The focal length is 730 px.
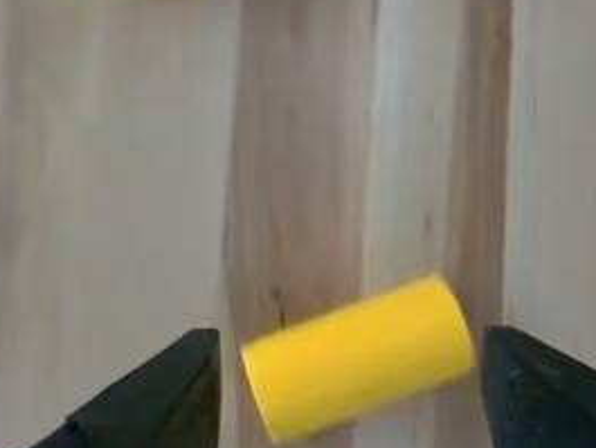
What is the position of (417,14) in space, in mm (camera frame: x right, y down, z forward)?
(38, -67, 236)

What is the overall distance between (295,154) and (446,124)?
0.049 metres

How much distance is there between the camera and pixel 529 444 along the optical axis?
0.089 meters

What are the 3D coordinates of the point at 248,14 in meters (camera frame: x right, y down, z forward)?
(-0.016, -0.067, 0.234)

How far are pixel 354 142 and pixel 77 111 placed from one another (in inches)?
3.42

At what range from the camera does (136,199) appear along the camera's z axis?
0.225 metres

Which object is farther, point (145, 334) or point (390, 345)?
point (145, 334)

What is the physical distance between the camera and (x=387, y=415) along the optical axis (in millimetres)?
219

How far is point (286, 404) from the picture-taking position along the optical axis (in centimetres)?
19.5

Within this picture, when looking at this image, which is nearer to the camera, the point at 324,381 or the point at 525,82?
the point at 324,381

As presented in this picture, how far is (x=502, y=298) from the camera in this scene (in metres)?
0.225

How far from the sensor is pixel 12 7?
232mm

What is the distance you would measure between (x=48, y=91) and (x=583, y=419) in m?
0.197

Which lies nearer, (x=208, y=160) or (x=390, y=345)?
(x=390, y=345)

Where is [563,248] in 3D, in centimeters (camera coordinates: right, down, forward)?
(8.3, 0.8, 22.7)

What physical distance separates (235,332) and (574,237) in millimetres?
110

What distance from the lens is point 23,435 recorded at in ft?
0.704

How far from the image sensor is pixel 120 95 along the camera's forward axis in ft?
0.751

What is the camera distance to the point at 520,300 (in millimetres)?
225

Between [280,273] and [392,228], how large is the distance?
0.123 ft

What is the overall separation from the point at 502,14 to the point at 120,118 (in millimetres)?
127
